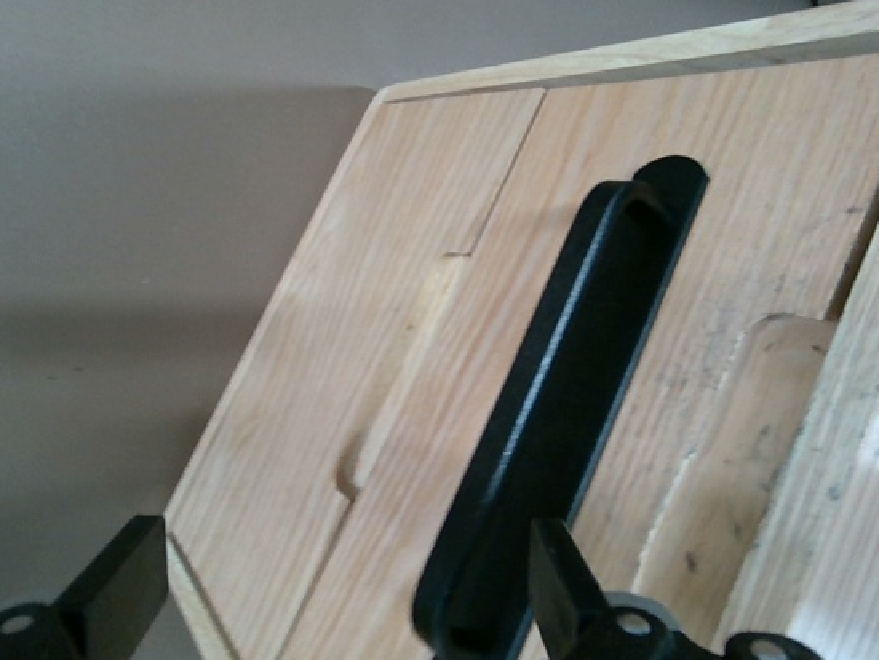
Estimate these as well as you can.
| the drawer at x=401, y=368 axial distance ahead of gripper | 0.127 metres |
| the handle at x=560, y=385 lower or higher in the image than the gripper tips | higher |
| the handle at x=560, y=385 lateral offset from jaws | 0.064 metres right |
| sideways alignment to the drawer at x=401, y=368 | 0.019 metres right |
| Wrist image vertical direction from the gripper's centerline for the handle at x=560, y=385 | up |
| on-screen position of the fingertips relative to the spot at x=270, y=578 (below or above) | above |
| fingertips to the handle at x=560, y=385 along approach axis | 0.028 metres |
